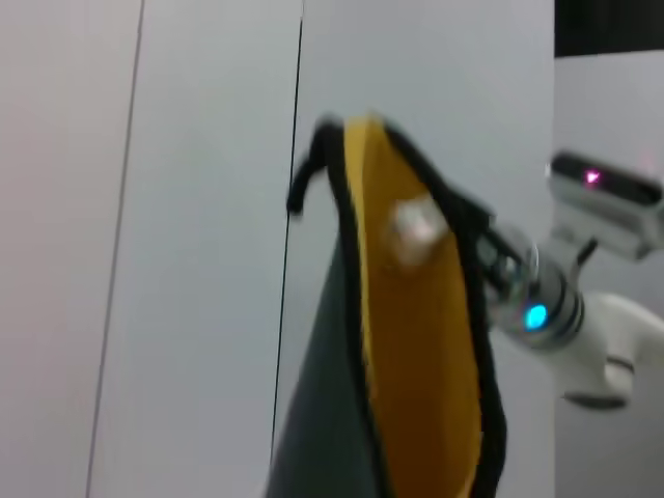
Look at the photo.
I want to know how far point (277, 178) is from the camera.
=> 36.9 inches
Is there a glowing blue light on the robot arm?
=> Yes, a blue light is glowing on the arm.
what is distance of the wall panels at pixel (209, 250) to the camera
=> 30.0 inches
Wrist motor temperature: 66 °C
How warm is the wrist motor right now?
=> 66 °C
What's the camera depth reading for point (279, 249)?
=> 37.8 inches
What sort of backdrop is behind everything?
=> It is a plain, pale wall of large panels with thin seams between them.
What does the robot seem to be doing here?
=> Handling a dark and yellow item
